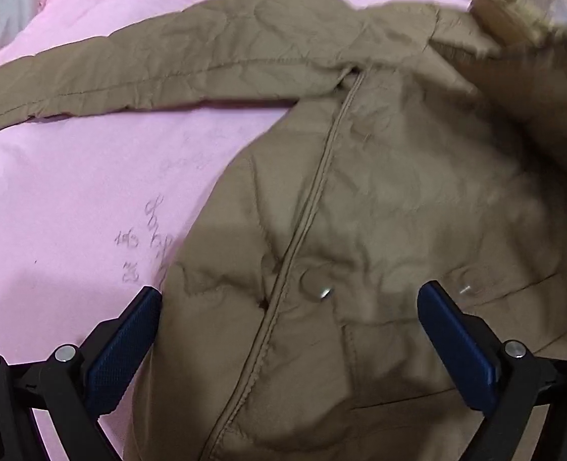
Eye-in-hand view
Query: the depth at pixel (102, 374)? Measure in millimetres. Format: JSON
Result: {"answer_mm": 68}
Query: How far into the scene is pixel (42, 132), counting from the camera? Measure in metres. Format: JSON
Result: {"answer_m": 0.180}
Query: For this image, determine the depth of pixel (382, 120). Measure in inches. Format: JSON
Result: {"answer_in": 6.5}
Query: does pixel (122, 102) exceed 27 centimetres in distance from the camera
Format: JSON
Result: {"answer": false}
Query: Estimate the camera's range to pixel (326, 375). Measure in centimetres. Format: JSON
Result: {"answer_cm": 10.2}
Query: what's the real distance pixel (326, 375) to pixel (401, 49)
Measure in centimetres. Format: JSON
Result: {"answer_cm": 23.4}
